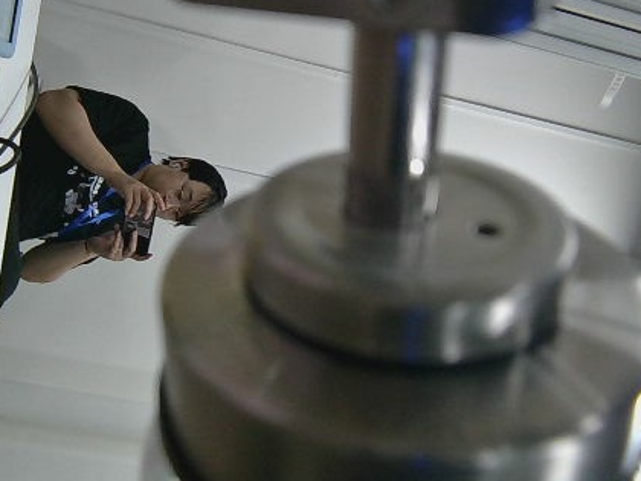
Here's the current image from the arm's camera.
As far as I can tell, the spot at pixel [421, 439] is 10.4 centimetres from the camera.
The spot at pixel [542, 8] has a depth from the camera of 9.4 centimetres.
From the lens, the spot at pixel [277, 374] is about 11.3 centimetres away.
From the lens, the spot at pixel [363, 327] is about 11.1 centimetres away.
Measured from the camera, the spot at pixel [547, 43] is 53.6 centimetres away.
